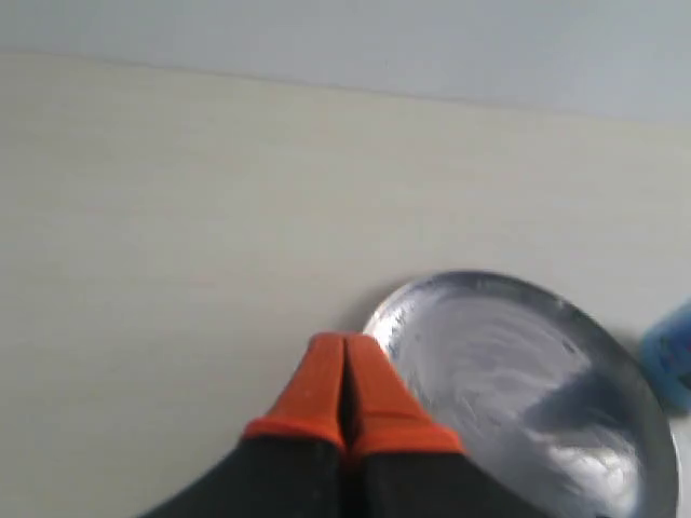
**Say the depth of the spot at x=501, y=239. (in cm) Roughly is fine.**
53 cm.

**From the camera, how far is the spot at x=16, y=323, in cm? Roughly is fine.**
37 cm.

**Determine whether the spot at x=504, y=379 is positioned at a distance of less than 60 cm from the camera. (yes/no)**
Yes.

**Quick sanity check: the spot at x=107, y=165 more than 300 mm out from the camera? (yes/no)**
Yes.

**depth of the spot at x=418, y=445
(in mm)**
76 mm.

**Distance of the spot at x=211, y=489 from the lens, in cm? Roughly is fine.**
6 cm.

